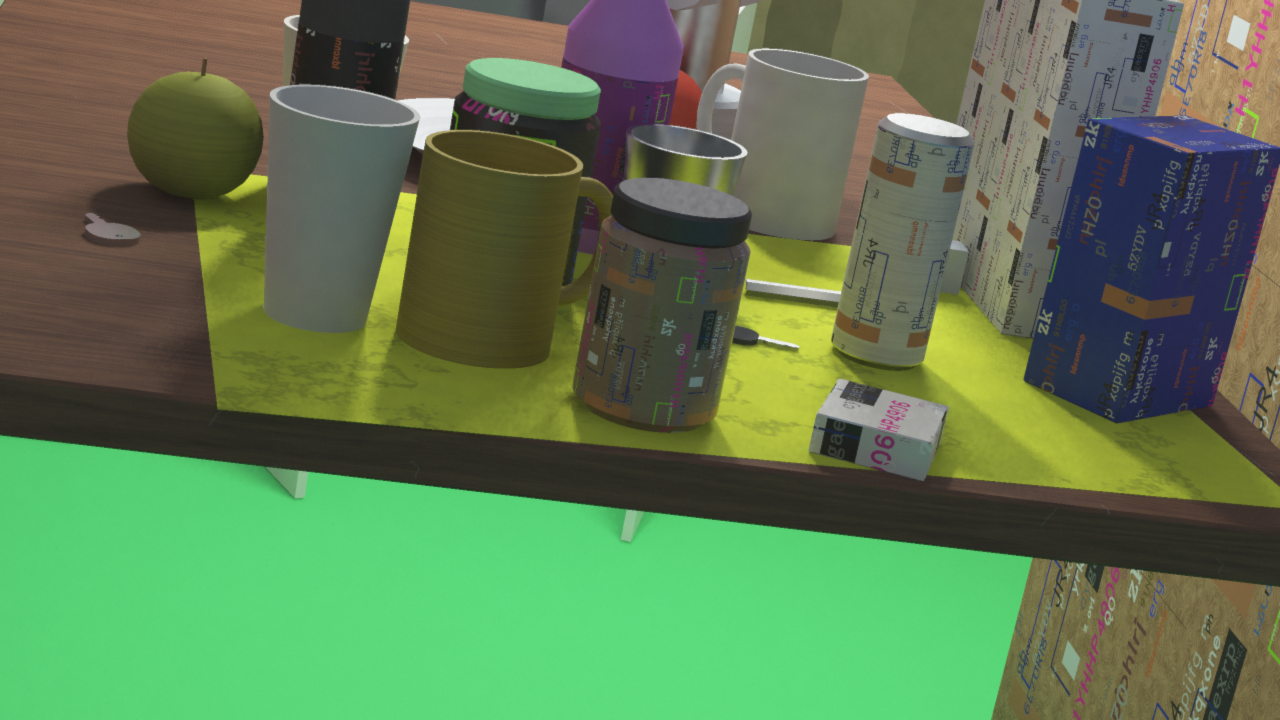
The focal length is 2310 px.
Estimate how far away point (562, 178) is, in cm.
113.5
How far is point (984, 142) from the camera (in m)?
1.452
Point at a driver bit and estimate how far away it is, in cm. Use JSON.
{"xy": [791, 293], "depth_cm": 135.9}
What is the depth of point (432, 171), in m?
1.137
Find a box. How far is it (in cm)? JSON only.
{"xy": [879, 429], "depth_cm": 110.9}
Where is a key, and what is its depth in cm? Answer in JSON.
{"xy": [110, 232], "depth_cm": 123.7}
